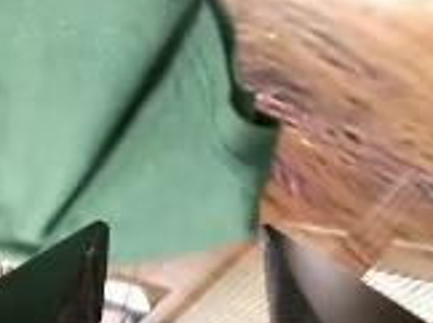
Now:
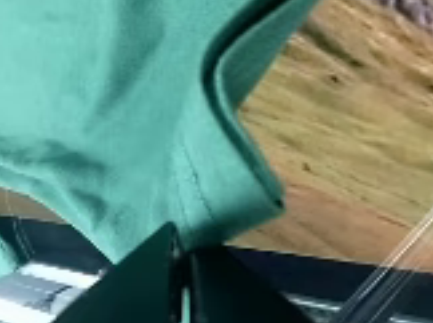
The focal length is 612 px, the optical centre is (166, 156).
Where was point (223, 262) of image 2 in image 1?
on the gripper
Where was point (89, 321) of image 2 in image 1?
on the gripper
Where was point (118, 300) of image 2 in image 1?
on the gripper
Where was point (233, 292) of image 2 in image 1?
on the gripper
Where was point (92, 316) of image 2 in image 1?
on the gripper
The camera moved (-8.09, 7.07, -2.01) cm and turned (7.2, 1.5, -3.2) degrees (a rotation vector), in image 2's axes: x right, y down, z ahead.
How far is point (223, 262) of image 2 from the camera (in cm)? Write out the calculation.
Match in image 1: it moves with the camera, so can't triangulate
Depth by eye ~ 16.0 cm
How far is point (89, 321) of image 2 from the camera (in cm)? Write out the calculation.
Match in image 1: it moves with the camera, so can't triangulate
Depth by eye ~ 12.8 cm
